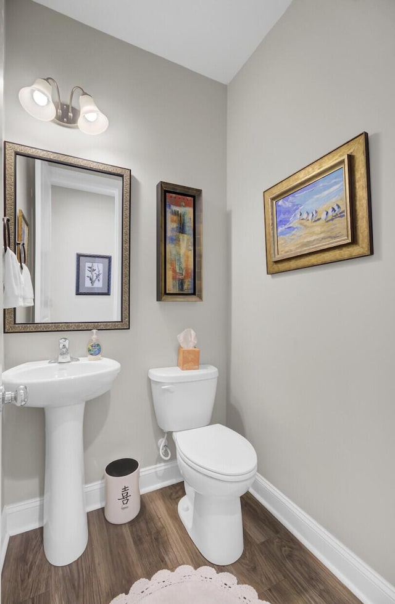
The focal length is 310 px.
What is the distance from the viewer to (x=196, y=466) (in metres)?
1.34

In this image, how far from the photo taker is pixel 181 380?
5.77 feet

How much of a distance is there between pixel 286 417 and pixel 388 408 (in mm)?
584

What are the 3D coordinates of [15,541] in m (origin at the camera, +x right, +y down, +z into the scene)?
(-0.88, 1.16, 1.50)

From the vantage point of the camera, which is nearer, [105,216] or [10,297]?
[10,297]

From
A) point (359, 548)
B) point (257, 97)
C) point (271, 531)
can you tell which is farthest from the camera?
point (257, 97)

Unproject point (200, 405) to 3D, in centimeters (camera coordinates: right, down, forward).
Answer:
(2, 61, 182)

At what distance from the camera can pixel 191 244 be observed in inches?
78.4

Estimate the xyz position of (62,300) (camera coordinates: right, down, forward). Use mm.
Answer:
(-725, -7, 1660)

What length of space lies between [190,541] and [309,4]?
8.67 ft

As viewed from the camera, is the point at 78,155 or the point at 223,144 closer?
the point at 78,155

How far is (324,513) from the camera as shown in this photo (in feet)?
4.58

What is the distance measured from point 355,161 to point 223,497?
59.0 inches

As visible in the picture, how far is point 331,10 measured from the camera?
1366mm

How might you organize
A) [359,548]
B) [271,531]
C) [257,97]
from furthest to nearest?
[257,97] → [271,531] → [359,548]

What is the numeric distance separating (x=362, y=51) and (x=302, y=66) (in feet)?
1.22

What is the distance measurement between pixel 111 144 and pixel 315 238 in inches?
49.5

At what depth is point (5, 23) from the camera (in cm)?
154

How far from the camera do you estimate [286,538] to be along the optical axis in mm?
1514

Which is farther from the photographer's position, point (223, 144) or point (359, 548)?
point (223, 144)

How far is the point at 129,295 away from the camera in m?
1.82

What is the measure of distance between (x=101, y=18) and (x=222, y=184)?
112cm

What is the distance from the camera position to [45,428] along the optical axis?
1.57m
